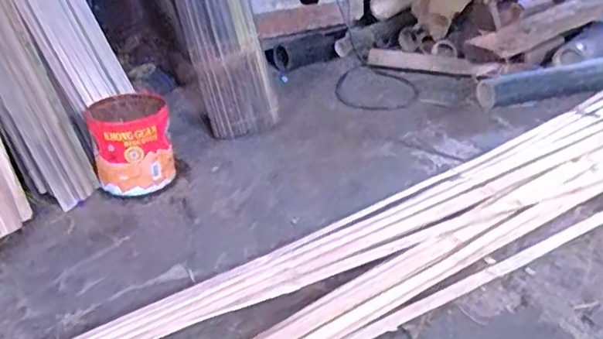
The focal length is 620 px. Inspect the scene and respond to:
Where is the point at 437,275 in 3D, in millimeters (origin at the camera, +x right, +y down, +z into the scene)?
(210, 162, 953)

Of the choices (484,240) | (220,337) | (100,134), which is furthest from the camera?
(100,134)

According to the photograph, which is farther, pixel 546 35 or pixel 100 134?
pixel 546 35

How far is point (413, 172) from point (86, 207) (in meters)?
0.65

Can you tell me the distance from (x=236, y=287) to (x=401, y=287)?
0.807 feet

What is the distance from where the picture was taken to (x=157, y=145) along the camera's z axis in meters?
1.19

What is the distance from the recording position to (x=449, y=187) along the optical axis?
1147 millimetres

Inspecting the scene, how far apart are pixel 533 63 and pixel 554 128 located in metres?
0.33

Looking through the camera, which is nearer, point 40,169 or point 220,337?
point 220,337

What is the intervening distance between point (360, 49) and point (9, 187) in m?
1.06

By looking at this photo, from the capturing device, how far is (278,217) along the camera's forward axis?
3.647ft

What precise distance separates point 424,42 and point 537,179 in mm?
763

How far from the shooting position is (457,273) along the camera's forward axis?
3.147 ft

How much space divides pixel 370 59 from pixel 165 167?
80.5 cm

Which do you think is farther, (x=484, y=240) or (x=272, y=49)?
(x=272, y=49)

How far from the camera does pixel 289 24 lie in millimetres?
1719

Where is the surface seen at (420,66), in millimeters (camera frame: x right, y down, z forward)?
(338, -292, 1765)

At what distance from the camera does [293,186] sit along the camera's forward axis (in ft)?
3.91

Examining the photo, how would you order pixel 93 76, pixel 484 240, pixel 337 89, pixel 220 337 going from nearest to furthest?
pixel 220 337 < pixel 484 240 < pixel 93 76 < pixel 337 89

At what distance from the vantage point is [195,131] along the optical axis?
4.347ft

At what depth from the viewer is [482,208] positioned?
1100mm

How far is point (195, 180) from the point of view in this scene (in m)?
1.25

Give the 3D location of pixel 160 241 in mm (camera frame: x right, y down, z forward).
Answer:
(-248, 126, 1089)
